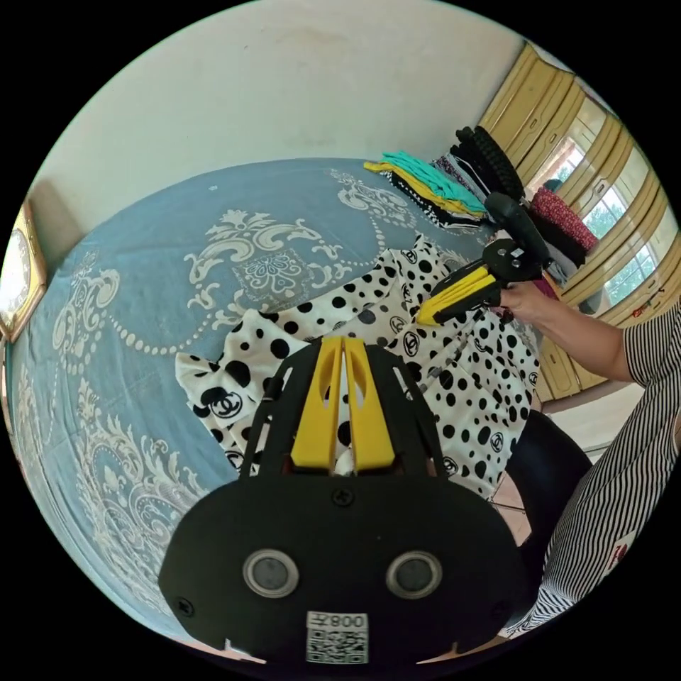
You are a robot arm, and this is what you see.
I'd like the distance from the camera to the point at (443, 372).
Close to 0.364 metres.
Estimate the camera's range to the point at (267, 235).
Depth: 0.405 metres.
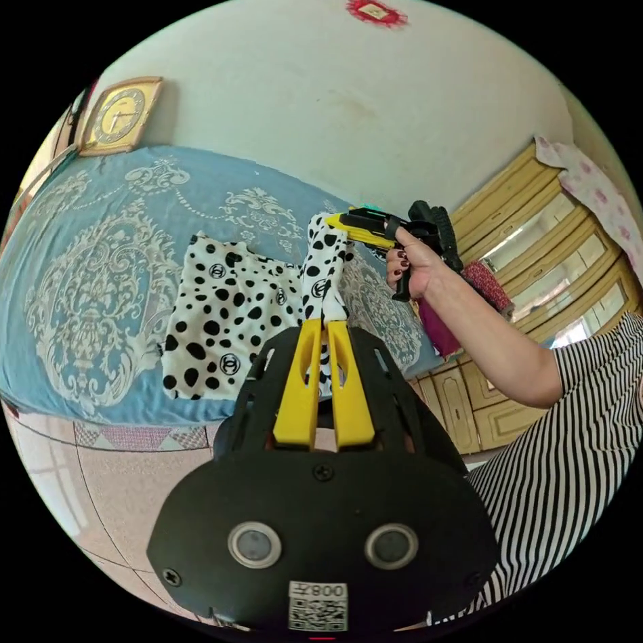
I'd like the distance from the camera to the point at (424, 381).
Close to 1.917 metres.
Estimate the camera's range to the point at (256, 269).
Depth: 0.501 metres.
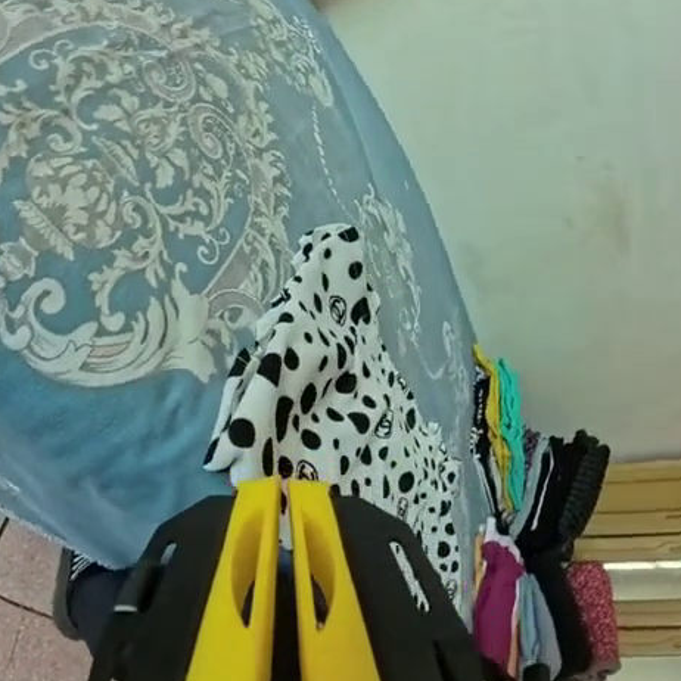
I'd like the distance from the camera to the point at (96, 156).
Close to 0.293 metres.
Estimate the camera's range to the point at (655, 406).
Depth: 1.755 metres.
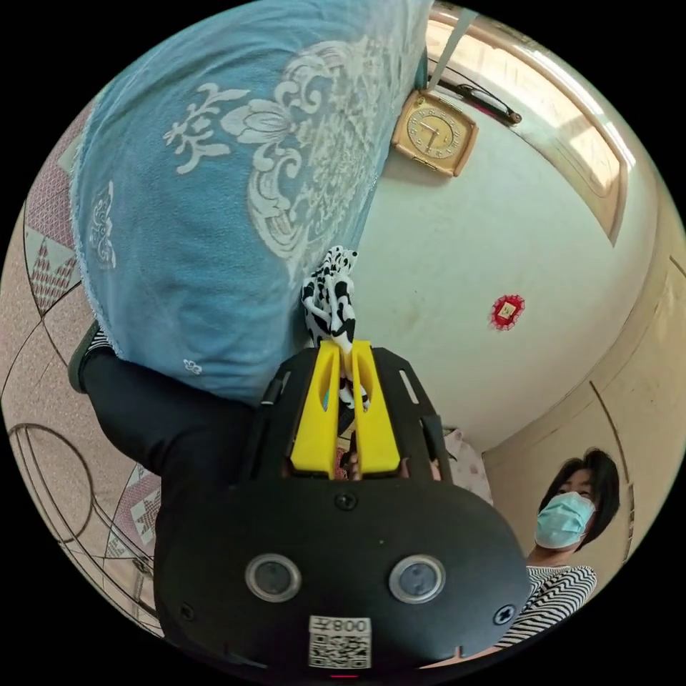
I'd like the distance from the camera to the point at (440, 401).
Close to 2.212 metres.
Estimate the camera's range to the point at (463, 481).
Depth: 2.016 metres.
